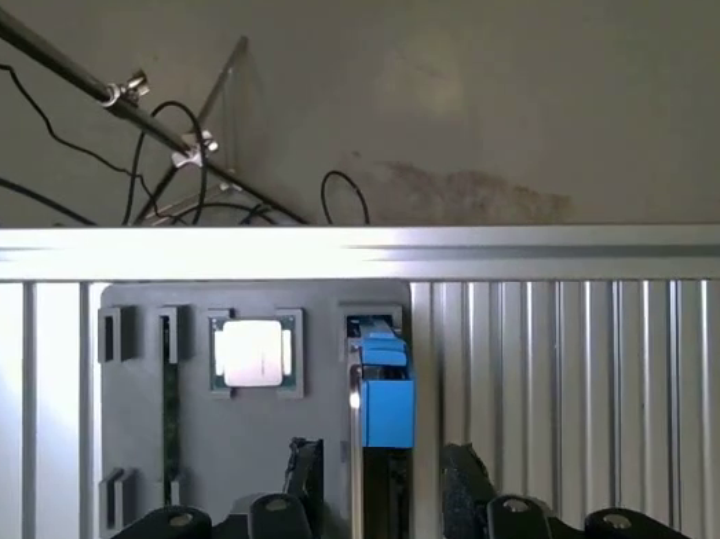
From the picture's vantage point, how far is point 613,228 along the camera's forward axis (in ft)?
1.223

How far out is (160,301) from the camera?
0.356 meters

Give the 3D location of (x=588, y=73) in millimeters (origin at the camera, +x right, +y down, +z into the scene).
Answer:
(512, -440, 1215)

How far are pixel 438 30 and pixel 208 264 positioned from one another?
1032 millimetres

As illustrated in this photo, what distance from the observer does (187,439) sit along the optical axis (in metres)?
0.358

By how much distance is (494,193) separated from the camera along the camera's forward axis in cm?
120.4

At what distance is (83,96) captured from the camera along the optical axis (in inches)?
47.07

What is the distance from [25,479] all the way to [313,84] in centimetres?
100.3

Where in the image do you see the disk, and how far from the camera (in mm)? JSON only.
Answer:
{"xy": [384, 406], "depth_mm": 210}

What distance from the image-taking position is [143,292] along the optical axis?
1.171 ft

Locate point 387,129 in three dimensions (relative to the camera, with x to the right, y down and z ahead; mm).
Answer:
(60, -309, 1194)

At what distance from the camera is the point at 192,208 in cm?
103.8

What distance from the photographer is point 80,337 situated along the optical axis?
1.189 ft

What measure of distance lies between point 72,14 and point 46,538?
1.209m

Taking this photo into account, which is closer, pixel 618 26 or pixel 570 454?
pixel 570 454

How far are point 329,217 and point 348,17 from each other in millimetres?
455

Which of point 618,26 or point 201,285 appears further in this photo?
point 618,26
